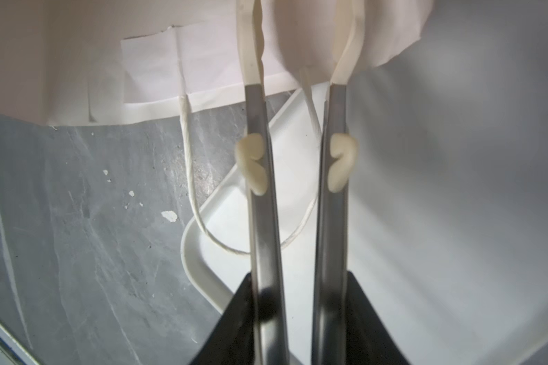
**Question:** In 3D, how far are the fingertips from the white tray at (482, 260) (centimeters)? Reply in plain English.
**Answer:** I'd put it at 14.5 centimeters.

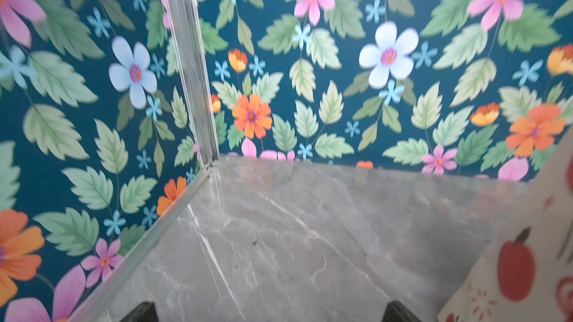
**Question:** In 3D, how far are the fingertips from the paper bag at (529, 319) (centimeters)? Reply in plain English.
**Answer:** I'd put it at 14.1 centimeters.

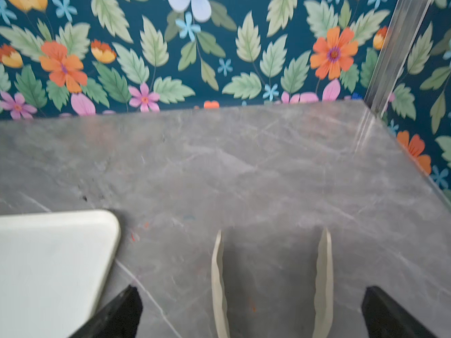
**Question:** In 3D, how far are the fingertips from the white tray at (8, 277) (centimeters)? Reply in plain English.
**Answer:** I'd put it at 27.5 centimeters.

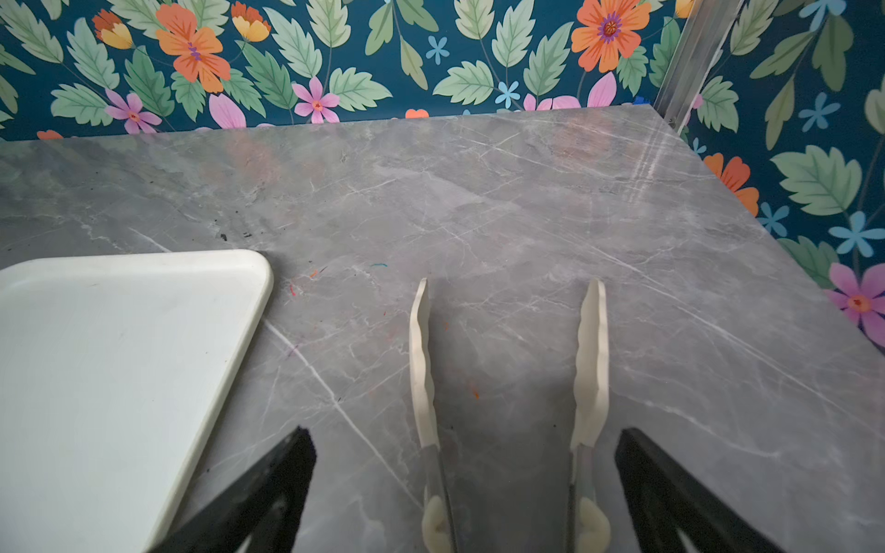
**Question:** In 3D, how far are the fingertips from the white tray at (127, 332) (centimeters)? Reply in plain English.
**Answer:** I'd put it at 25.0 centimeters.

